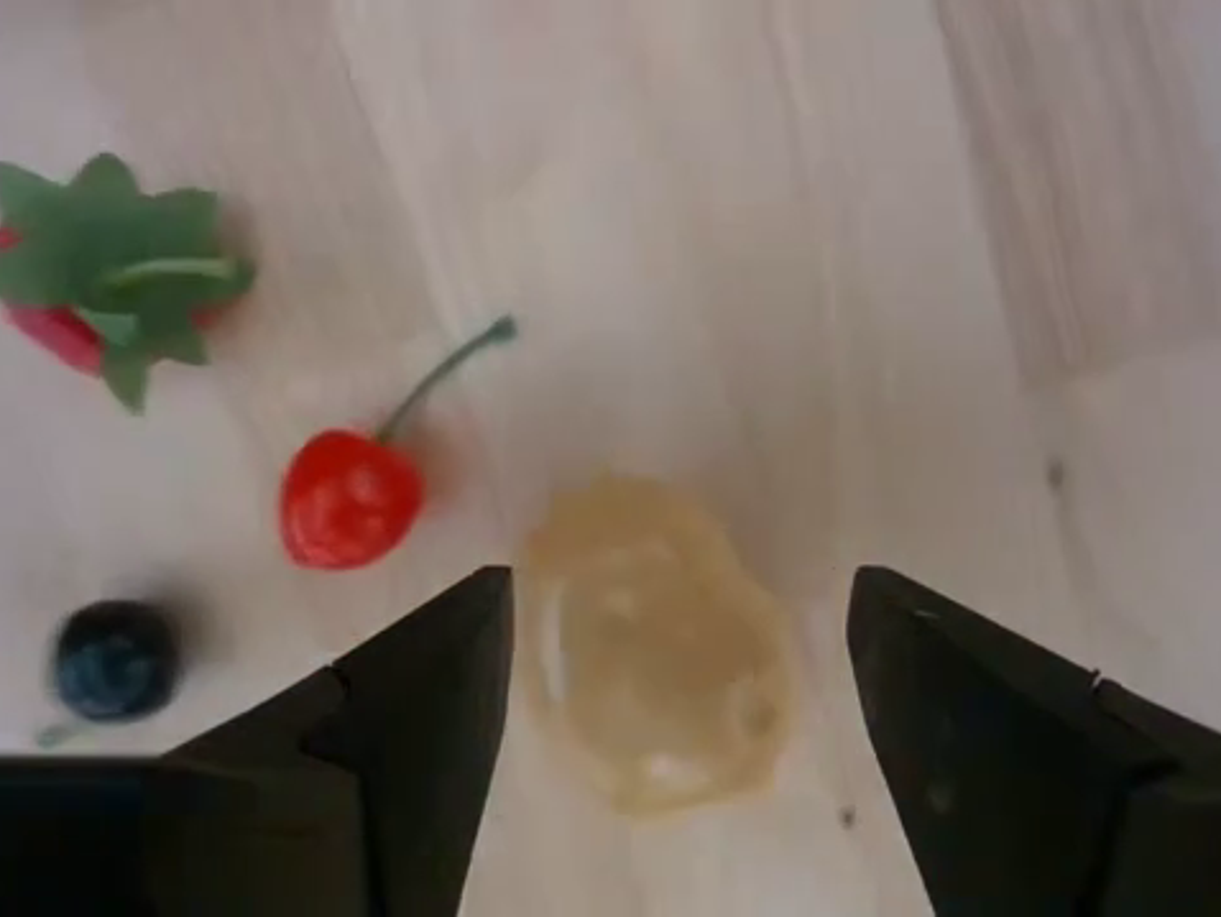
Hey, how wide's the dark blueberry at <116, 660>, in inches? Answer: Somewhere near 0.9 in.
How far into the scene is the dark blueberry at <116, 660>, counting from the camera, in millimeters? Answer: I'd say 152 mm.
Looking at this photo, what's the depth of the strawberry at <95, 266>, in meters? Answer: The depth is 0.131 m.
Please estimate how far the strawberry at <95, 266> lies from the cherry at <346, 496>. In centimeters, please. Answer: Roughly 5.4 cm in a straight line.
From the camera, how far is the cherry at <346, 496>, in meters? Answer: Around 0.137 m.
